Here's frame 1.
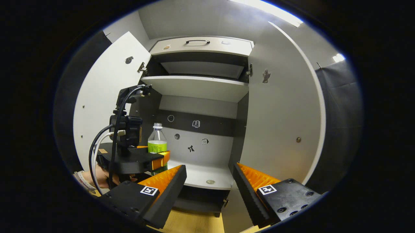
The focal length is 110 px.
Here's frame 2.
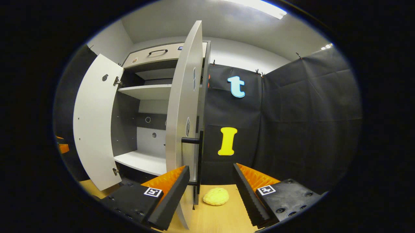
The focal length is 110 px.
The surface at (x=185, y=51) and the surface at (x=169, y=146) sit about 16.2 centimeters from each other.
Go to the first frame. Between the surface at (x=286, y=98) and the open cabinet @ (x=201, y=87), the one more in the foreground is the surface at (x=286, y=98).
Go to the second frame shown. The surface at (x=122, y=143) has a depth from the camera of 46.8 centimeters.
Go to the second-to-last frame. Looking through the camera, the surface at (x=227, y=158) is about 56.4 centimeters away.
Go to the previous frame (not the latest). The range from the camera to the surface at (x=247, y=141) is 29.8 centimeters.
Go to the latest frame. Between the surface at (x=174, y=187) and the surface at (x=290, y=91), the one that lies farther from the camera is the surface at (x=290, y=91).
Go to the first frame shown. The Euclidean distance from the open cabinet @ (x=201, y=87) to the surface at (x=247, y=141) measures 31.7 centimeters.
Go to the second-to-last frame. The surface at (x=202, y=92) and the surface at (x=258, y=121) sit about 33.9 centimeters from each other.
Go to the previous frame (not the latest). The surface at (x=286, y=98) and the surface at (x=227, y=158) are 52.8 centimeters apart.
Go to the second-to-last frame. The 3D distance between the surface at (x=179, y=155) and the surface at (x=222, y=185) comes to 33.8 centimeters.
